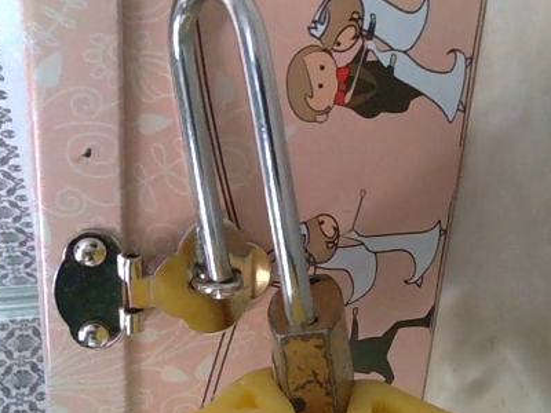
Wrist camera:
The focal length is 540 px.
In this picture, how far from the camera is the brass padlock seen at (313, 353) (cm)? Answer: 8 cm.
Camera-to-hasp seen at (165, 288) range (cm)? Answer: 11 cm.
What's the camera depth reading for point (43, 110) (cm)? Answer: 10 cm.
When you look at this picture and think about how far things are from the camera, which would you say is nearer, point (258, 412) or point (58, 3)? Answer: Point (258, 412).
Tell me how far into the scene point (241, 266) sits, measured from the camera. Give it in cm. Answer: 11 cm.
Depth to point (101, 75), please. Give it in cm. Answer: 10 cm.
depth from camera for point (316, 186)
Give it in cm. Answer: 12 cm.
